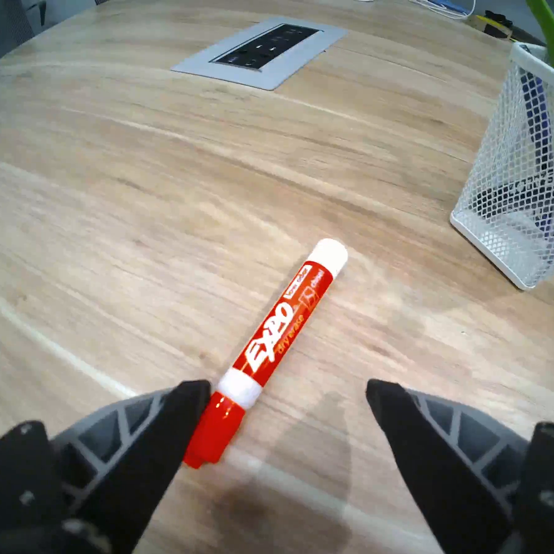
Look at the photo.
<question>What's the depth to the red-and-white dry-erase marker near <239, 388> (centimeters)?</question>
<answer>Estimated at 12.0 centimeters.</answer>
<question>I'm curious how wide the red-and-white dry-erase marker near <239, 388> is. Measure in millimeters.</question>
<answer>The red-and-white dry-erase marker near <239, 388>: about 16 millimeters.</answer>
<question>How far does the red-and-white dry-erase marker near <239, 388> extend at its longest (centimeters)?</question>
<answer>12.2 centimeters or so.</answer>
